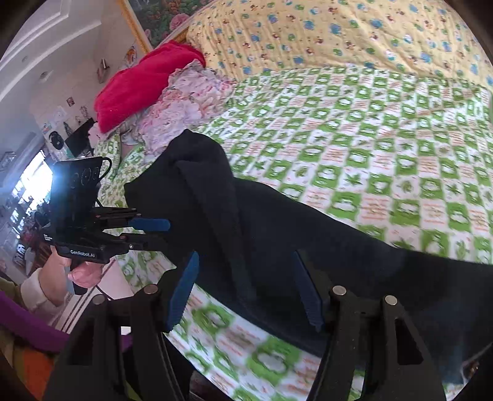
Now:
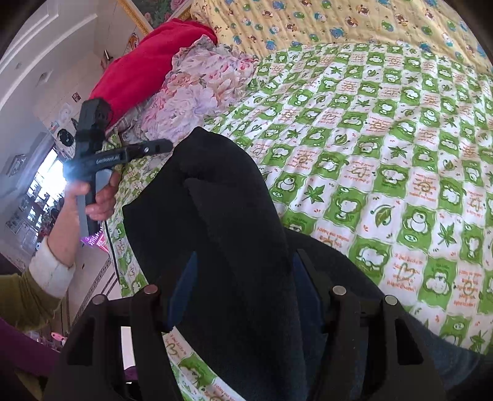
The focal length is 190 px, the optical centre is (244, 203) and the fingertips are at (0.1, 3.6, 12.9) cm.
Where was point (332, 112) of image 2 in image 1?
[281, 119]
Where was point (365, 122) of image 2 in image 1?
[302, 124]
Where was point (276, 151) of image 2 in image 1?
[239, 145]
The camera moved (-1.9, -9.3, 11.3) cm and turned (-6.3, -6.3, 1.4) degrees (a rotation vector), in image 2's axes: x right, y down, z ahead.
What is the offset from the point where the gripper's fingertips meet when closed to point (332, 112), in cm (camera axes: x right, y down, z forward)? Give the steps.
Match in image 1: (281, 119)
Lens distortion: too large to triangulate
Depth ~ 25.9 cm
Right of the camera ~ 14.3 cm
Down from the camera ~ -14.7 cm
From the fingertips = (right, down, depth) - fingertips = (14.3, -14.7, 25.9) - (0.1, 3.6, 12.9) = (14.2, -18.3, 13.0) cm
Would the fingertips close on that exact spot? no
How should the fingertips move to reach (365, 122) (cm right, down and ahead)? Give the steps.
Match in image 1: (302, 124)
Lens distortion: too large to triangulate
Depth ~ 21.8 cm
Right of the camera ~ 17.6 cm
Down from the camera ~ -11.8 cm
From the fingertips = (right, down, depth) - fingertips = (17.6, -11.8, 21.8) - (0.1, 3.6, 12.9) = (17.5, -15.4, 8.9) cm
Would the fingertips close on that exact spot? no
